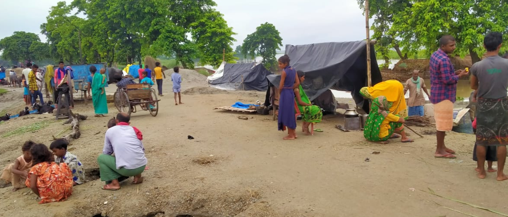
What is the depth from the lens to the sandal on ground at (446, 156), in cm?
525.8
